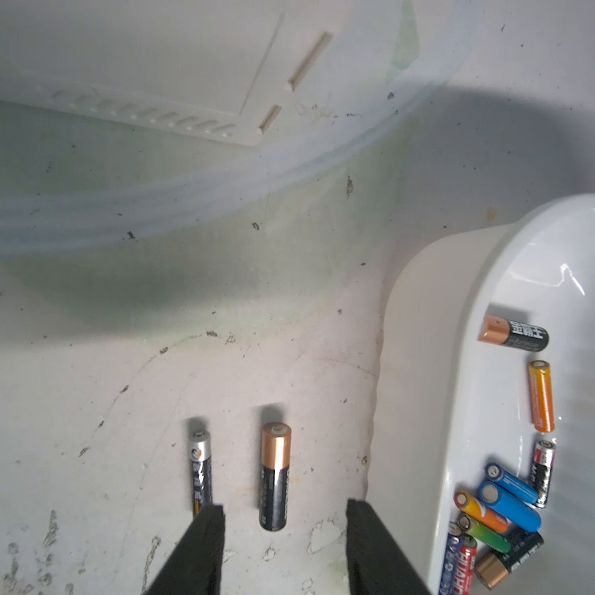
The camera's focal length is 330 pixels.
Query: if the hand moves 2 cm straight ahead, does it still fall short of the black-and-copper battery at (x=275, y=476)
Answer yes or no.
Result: yes
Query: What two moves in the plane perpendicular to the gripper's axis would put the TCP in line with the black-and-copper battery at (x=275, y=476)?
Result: 0.4 cm to the left, 4.6 cm down
